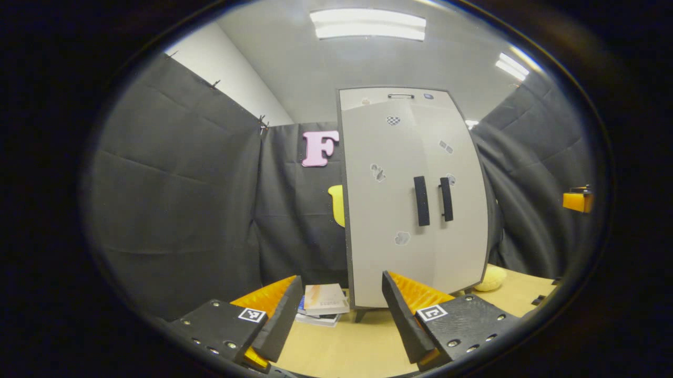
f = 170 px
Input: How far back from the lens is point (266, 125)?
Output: roughly 115.0 cm
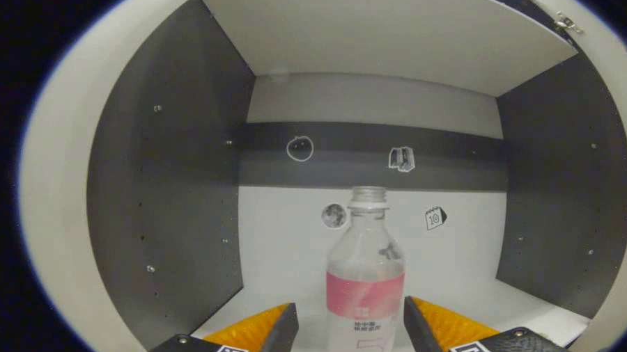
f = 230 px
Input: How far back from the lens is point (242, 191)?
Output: roughly 30.8 cm
